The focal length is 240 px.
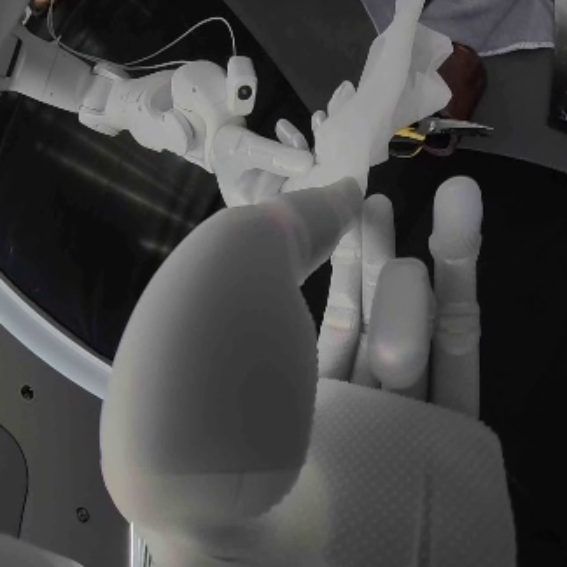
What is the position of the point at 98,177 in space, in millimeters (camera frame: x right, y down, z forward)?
(-795, -347, 801)

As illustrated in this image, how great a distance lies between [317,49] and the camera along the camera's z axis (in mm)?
429

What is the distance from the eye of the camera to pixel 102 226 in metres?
0.89

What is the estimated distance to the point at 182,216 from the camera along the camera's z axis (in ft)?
3.26

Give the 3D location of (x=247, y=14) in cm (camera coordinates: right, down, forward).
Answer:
(-10.8, -58.0, 47.8)

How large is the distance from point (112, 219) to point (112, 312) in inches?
15.80

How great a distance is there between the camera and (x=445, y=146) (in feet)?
0.81

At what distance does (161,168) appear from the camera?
2.883 feet

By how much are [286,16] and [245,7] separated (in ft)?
0.51

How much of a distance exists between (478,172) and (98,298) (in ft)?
4.82

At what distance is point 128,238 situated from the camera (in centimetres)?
94.5

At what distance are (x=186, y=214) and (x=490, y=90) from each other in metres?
1.07

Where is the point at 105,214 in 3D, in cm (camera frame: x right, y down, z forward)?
(-79.1, -23.3, 87.0)

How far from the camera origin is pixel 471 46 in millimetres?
178

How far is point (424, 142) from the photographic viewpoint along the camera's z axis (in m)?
0.27

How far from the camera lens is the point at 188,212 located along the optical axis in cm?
99.6

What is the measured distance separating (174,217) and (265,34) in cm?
71.3

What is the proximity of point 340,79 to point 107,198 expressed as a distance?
982 mm
